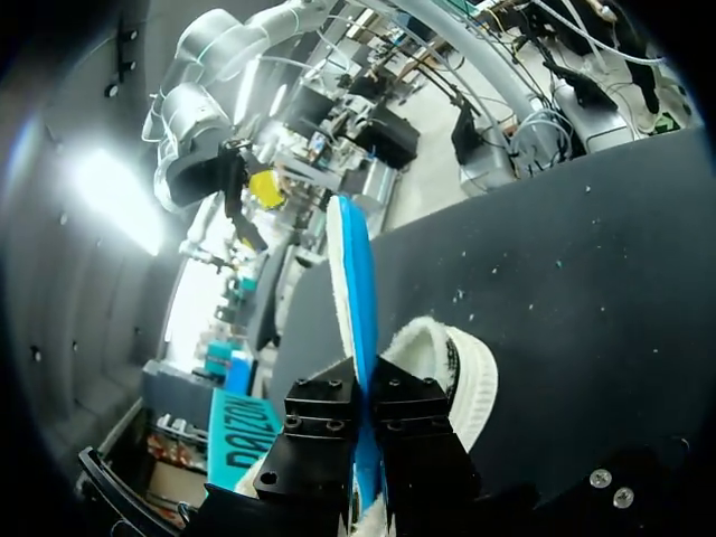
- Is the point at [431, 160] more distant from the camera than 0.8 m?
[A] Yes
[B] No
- A
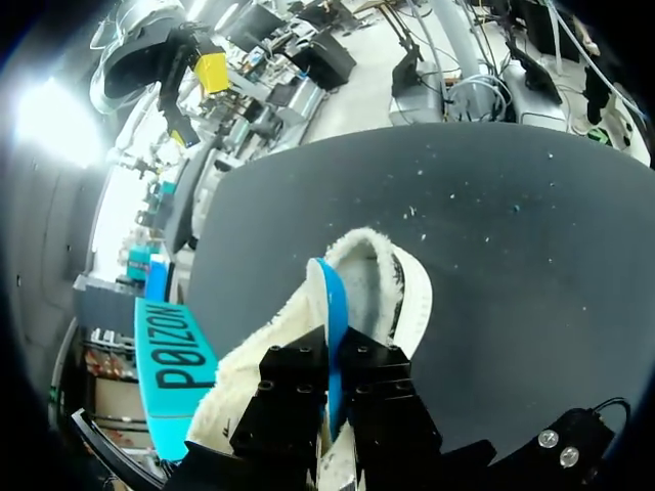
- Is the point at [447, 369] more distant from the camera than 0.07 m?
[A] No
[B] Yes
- B
